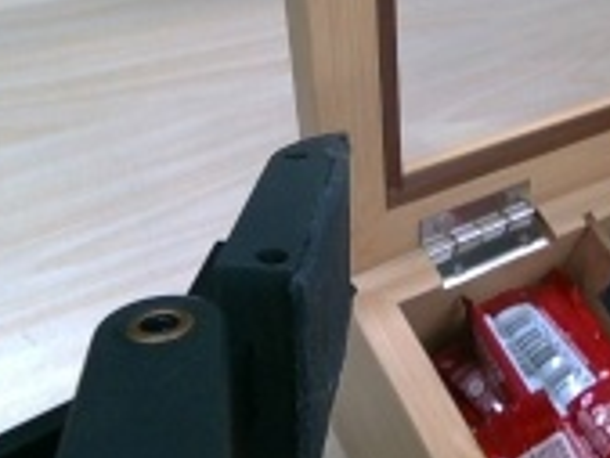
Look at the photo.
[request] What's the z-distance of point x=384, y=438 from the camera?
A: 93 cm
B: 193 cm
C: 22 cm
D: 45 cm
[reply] C
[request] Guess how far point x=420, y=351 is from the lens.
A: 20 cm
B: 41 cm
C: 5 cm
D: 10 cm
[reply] A
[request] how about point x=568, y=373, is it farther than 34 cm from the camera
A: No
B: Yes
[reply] A
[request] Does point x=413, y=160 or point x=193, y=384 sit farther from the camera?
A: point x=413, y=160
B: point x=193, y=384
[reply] A
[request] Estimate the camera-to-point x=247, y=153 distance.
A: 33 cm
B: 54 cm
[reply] A
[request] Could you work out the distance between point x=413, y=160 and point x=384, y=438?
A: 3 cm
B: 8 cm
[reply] B
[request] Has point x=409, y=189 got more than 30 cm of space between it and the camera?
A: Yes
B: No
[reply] B
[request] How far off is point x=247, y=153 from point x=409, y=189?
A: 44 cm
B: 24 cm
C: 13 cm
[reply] C
